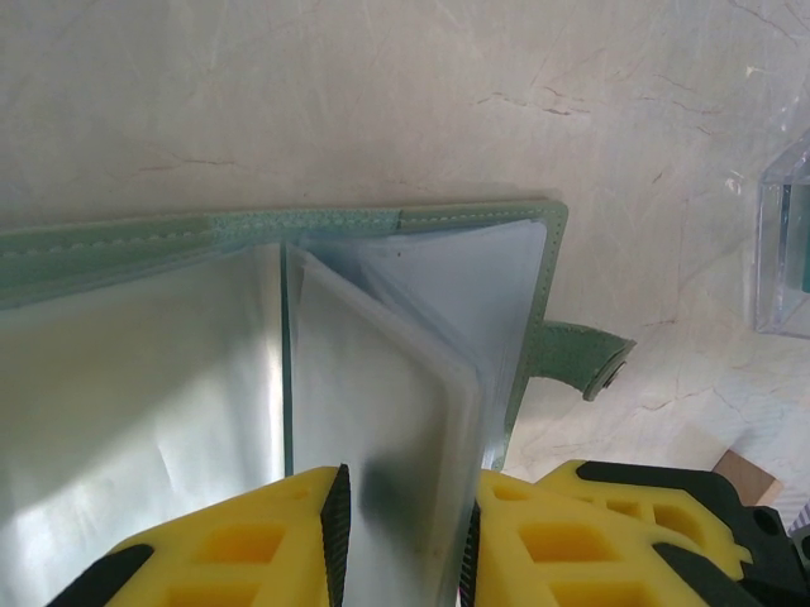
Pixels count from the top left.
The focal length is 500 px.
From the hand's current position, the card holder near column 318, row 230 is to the left.
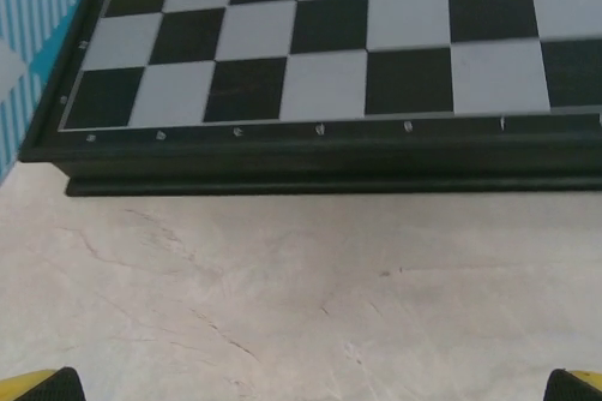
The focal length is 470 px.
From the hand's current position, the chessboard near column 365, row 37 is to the right.
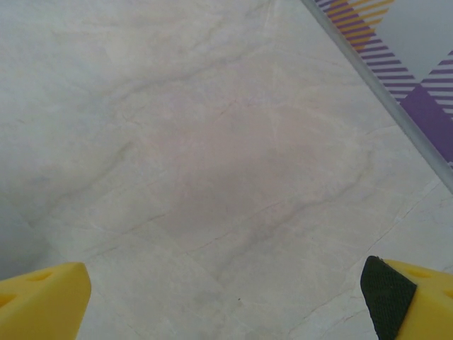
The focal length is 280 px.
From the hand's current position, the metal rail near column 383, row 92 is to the right.
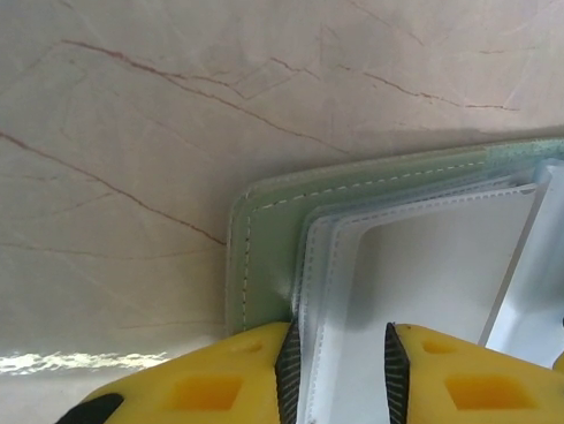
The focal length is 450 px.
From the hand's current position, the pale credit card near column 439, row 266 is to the right.
